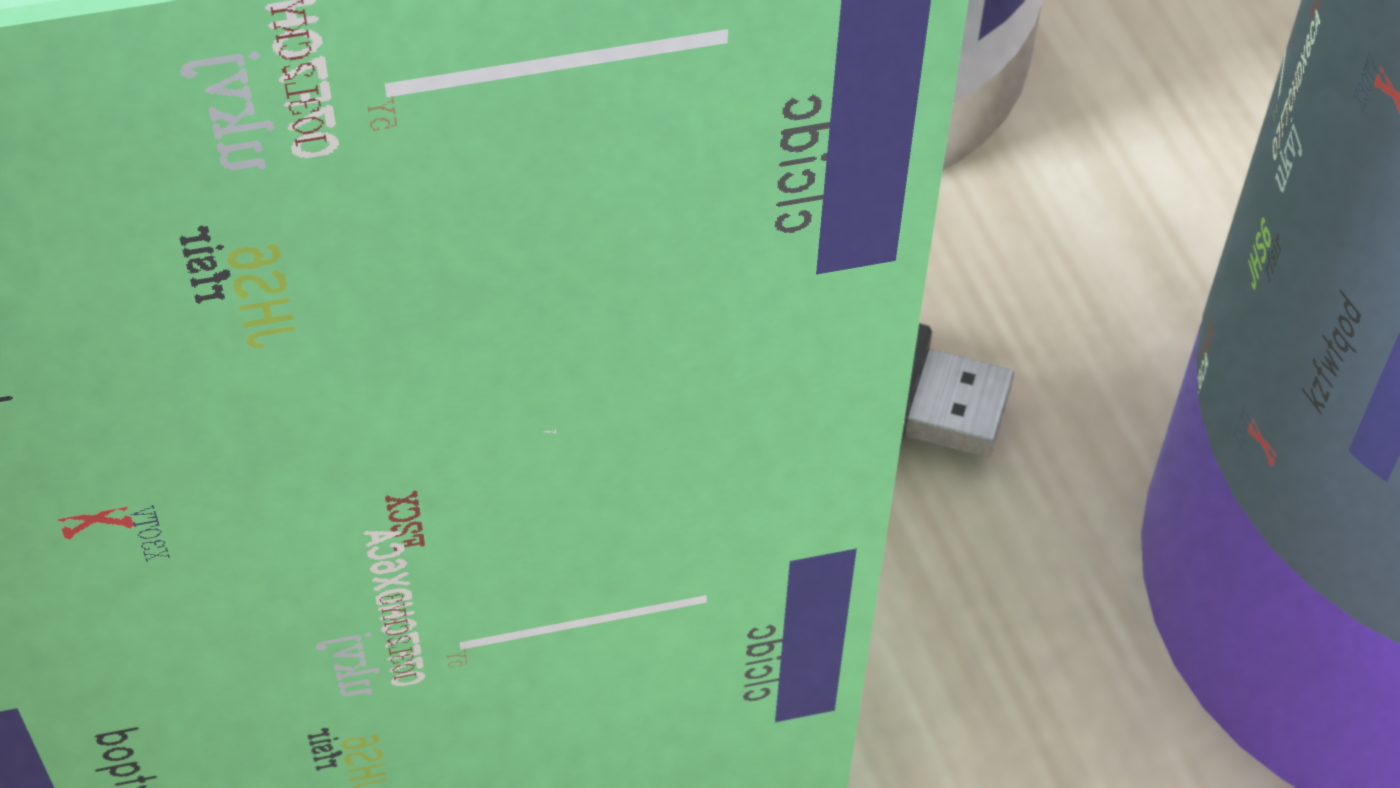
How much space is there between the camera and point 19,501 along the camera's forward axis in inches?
8.05

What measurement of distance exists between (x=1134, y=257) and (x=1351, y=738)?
0.087 m

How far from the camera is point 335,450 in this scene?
0.209m

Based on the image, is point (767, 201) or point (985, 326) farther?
point (985, 326)

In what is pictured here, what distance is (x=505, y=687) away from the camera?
0.250 m

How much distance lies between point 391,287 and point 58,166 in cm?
3.0

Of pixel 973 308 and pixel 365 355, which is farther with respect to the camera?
pixel 973 308

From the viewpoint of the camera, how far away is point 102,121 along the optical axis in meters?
0.170

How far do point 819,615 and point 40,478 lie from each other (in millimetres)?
85

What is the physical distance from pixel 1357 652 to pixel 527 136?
0.136m

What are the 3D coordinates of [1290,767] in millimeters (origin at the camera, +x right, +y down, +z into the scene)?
(72, 46, 300)

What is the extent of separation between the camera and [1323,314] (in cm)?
24.6

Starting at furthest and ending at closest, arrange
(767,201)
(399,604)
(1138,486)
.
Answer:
(1138,486)
(399,604)
(767,201)

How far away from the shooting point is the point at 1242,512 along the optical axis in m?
0.279

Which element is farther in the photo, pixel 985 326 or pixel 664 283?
pixel 985 326

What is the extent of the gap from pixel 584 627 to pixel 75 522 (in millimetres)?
56

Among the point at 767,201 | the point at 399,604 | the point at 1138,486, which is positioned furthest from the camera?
the point at 1138,486

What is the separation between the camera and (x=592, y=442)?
0.217 metres

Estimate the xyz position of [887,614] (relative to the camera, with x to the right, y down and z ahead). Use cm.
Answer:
(2.4, 2.8, 31.5)

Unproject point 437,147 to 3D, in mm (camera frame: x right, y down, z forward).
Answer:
(-19, -18, 180)

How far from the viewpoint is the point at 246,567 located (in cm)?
22.1

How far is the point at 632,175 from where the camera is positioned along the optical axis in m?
0.188
